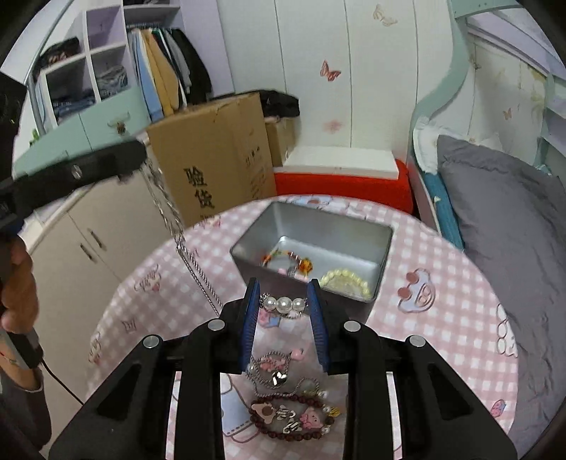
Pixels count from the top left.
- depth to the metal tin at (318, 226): 25.5 centimetres
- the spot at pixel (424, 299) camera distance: 20.1 centimetres
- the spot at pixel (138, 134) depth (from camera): 83.1 centimetres
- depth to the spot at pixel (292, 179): 114.6 centimetres
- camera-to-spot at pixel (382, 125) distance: 111.3 centimetres
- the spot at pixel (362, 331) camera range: 7.3 centimetres
